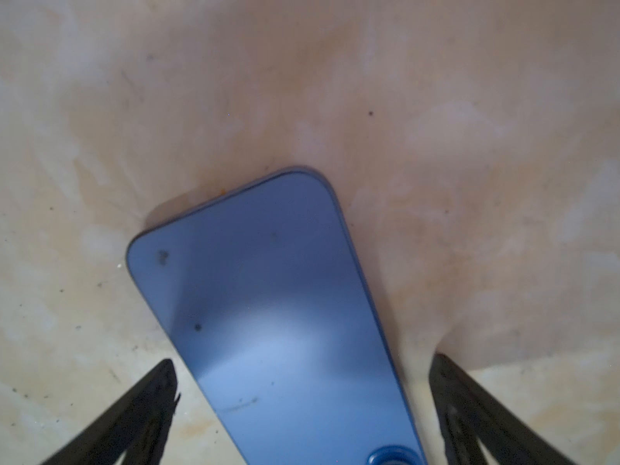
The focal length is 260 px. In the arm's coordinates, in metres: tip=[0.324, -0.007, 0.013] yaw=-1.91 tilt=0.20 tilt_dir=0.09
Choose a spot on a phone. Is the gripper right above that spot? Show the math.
Phone: pixel (246, 273)
Spot straight below the gripper: (296, 375)
Error right in the image: about -0.015 m
Error up in the image: about 0.039 m
Image right, in the arm's axes = (cos(yaw), sin(yaw)) = (cos(-1.91), sin(-1.91)) = (-0.333, -0.943)
Image up, in the arm's axes = (-sin(yaw), cos(yaw)) = (0.943, -0.333)
Move = error right * image right + error up * image up = -0.015 * (-0.333, -0.943) + 0.039 * (0.943, -0.333) = (0.042, 0.001) m
Goal = tip + move = (0.324, -0.007) + (0.042, 0.001) = (0.366, -0.006) m
Length of the move = sqrt(0.042^2 + 0.001^2) = 0.042 m
Lined up (within 0.02 m)? 0.042 >= 0.02, so no
